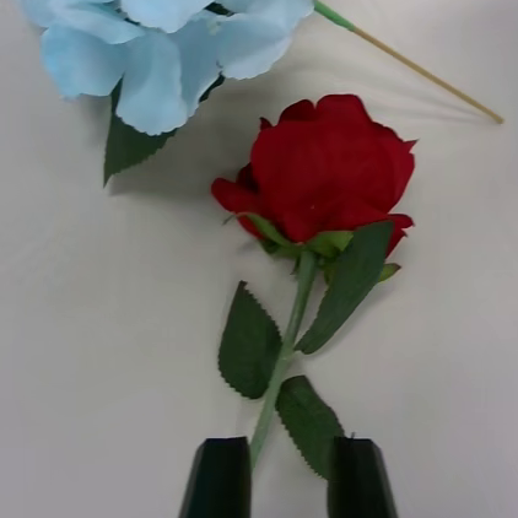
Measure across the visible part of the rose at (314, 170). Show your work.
Actual size ≈ 6.2 cm
Endpoints: (260, 128), (379, 221)
Apparent size = √((379 − 260)² + (221 − 128)²) = 151 px
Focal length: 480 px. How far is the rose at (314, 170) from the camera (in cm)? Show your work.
Depth = focal length × actual size ÷ apparent size = 480 × 6.2 ÷ 151 = 19.7 cm
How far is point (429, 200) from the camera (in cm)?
28.2
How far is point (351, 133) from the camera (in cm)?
19.8
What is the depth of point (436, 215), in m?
0.282
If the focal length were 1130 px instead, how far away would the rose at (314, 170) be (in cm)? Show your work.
Depth = focal length × actual size ÷ apparent size = 1130 × 6.2 ÷ 151 = 46.4 cm
